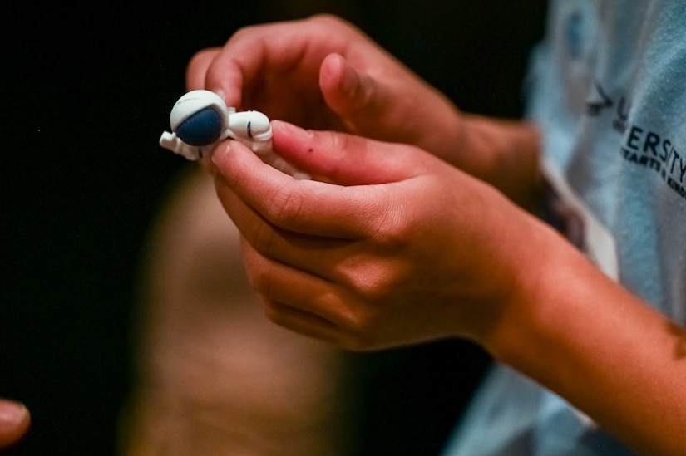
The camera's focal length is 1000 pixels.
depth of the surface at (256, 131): 305 millimetres
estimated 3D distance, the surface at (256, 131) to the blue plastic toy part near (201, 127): 20 millimetres
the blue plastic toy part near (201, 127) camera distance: 292 millimetres
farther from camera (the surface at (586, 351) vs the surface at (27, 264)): The surface at (27, 264)
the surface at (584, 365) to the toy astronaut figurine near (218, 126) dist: 146 millimetres
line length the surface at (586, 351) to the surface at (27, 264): 219 millimetres
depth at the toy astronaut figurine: 296 millimetres
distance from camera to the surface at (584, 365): 334 millimetres
